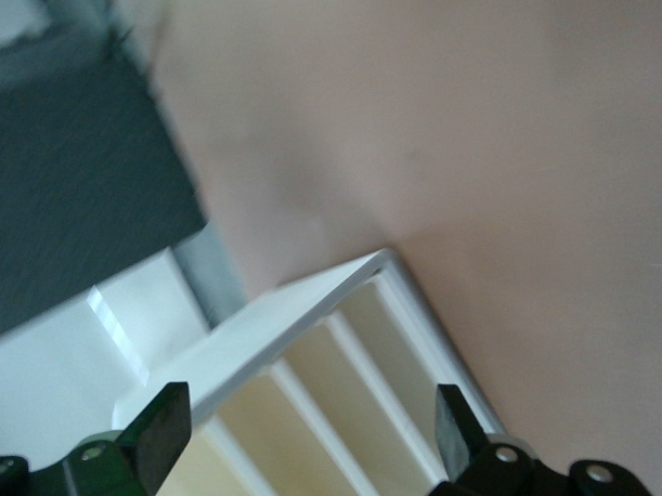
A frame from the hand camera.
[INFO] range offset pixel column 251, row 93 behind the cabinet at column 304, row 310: 10.3 cm
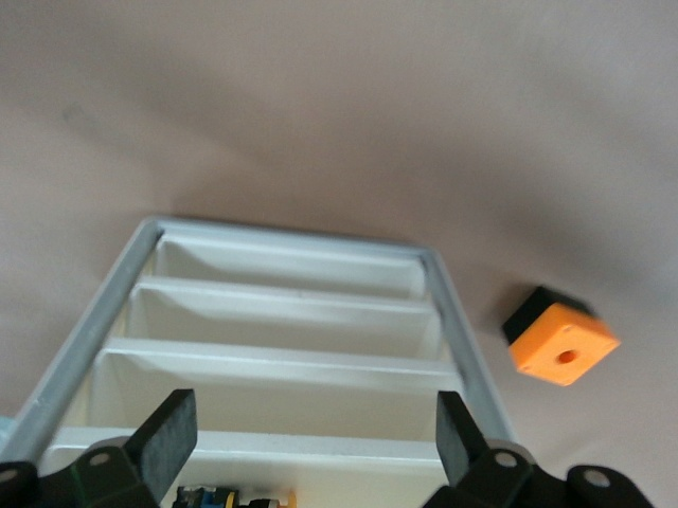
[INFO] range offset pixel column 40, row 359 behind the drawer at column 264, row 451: 27.4 cm
